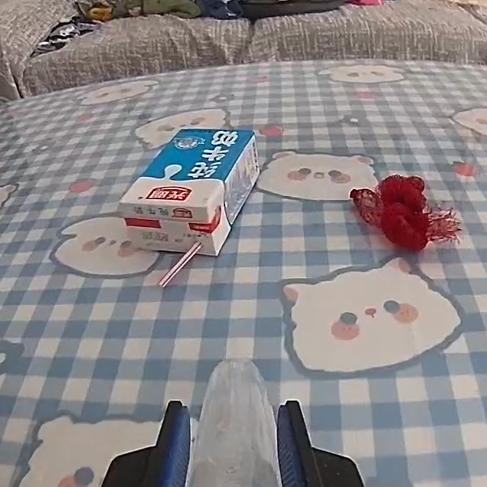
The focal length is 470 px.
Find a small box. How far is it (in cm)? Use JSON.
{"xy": [189, 194], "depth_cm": 29.8}
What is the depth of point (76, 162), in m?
0.453
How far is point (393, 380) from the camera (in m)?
0.232
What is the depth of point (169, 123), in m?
0.490
